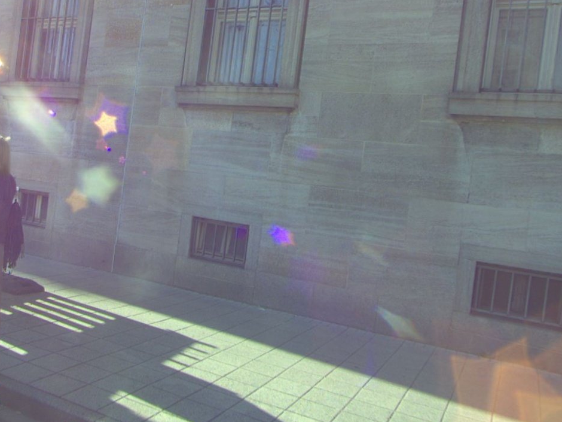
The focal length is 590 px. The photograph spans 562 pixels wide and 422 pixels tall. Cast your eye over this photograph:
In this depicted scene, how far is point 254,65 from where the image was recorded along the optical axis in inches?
294

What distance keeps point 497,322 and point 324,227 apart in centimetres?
196

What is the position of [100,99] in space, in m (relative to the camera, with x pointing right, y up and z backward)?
(-2.64, 1.57, -8.29)

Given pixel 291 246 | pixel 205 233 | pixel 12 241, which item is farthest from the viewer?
pixel 205 233

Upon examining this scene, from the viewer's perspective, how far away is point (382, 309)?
6.84 m

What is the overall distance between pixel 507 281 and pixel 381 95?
229 centimetres

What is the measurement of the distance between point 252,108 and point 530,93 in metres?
2.97

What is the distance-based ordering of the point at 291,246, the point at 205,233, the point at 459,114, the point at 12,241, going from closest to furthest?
the point at 12,241 < the point at 459,114 < the point at 291,246 < the point at 205,233

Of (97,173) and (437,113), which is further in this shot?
(97,173)

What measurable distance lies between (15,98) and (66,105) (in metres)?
1.04

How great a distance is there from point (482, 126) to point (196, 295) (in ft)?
12.3

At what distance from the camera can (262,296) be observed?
7.32 m

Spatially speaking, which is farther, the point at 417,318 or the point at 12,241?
the point at 417,318

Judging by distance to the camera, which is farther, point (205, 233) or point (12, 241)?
point (205, 233)

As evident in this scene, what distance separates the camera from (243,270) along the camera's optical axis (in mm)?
7444

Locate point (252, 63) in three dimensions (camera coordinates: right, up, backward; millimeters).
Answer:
(-398, 1875, -7794)

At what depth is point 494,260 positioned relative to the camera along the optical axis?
6511 millimetres

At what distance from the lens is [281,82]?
729 cm

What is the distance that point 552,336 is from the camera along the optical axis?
6.31 meters

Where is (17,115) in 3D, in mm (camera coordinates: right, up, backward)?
(-4184, 1457, -8807)

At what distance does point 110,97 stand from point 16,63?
2013mm

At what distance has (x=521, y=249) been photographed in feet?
21.1

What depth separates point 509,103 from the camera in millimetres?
6394
